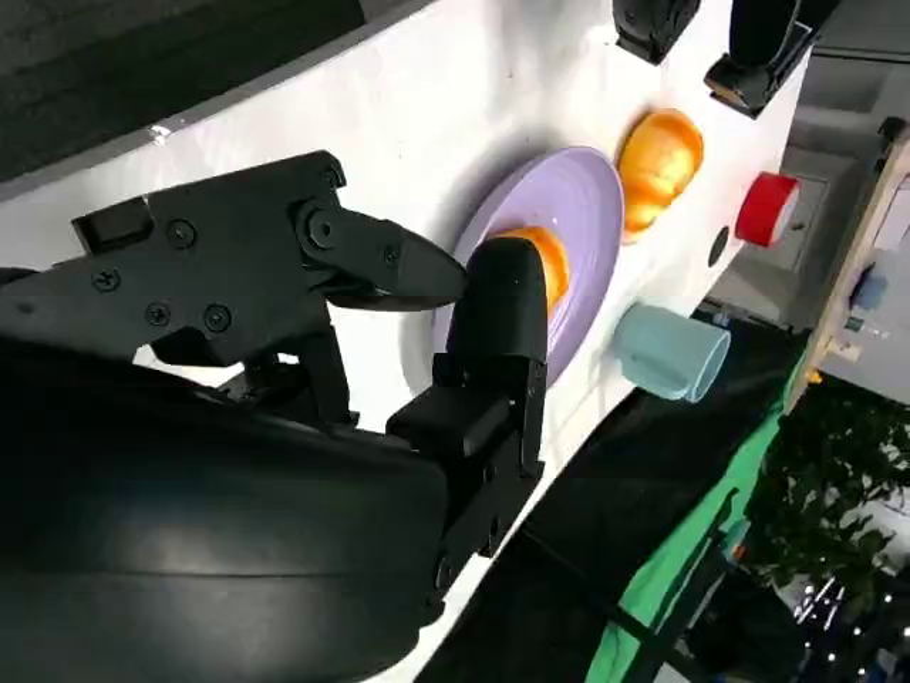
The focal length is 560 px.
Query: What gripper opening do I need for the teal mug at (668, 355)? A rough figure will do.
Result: 11cm
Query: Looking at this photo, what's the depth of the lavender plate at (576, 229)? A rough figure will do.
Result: I'd say 40cm.
